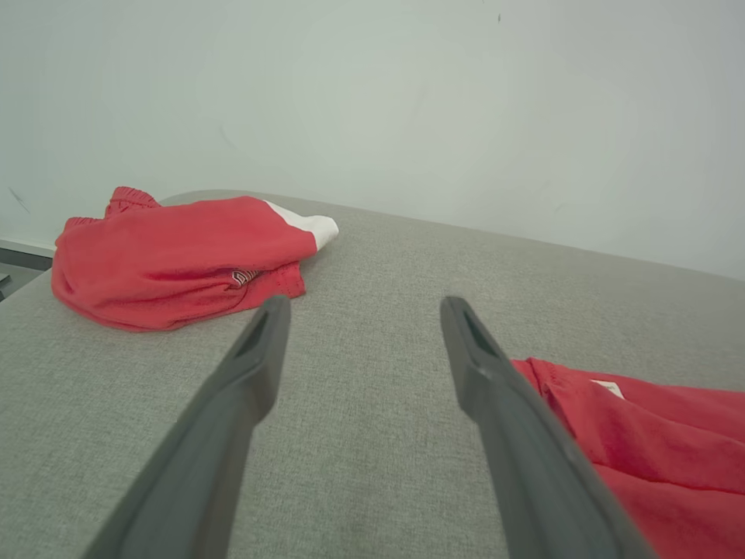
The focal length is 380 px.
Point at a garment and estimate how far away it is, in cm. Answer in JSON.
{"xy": [162, 269], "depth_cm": 25.9}
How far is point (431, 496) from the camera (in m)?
0.191
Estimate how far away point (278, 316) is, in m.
0.100
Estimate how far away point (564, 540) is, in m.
0.053
